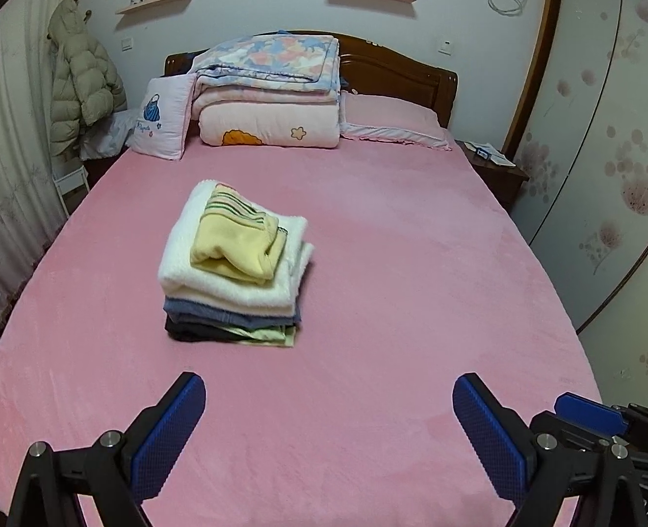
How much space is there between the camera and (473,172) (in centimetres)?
135.2

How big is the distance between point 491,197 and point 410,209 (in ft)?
1.616

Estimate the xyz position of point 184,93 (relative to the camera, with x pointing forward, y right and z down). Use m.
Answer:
(1.035, -0.584, -0.732)

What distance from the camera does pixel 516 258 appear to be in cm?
89.8

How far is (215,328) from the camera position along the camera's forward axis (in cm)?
57.5

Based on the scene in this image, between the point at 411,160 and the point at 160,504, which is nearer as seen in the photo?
the point at 160,504

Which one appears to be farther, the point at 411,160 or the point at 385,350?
the point at 411,160

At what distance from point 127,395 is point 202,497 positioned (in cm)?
25.3

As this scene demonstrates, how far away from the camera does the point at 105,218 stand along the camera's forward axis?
85.3cm

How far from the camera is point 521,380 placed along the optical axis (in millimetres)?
564

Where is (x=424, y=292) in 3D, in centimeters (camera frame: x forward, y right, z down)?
(74.2, 25.7, 7.2)

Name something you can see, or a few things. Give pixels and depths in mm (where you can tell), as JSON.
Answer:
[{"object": "nightstand", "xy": [501, 179], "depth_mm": 1641}, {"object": "yellow striped garment", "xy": [242, 237], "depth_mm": 544}, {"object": "padded jacket", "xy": [81, 85]}, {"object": "pink bed", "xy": [400, 302], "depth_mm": 713}]

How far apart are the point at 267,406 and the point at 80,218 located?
38.66 inches

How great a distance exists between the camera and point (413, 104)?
5.184 ft

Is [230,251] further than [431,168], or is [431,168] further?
[431,168]

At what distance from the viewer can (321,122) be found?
1.213 metres

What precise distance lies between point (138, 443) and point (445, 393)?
23.79 inches

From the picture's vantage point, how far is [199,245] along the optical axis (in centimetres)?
48.8
